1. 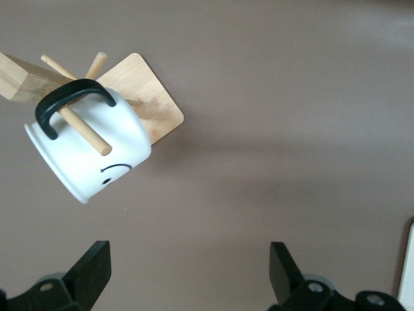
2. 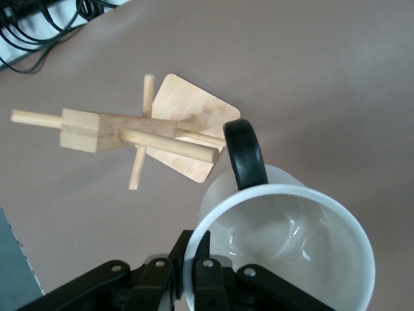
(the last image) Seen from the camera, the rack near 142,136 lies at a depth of 17.9 centimeters.
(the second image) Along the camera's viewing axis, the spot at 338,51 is 44.3 centimeters out.
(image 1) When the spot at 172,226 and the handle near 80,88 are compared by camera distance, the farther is the spot at 172,226.
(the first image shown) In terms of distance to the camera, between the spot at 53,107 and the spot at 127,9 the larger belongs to the spot at 127,9.
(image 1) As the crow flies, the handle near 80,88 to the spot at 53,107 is 2.5 centimeters.
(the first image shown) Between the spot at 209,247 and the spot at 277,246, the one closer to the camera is the spot at 277,246.
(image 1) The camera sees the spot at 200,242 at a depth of 55.5 centimeters.
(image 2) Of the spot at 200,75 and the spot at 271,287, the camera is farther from the spot at 200,75.
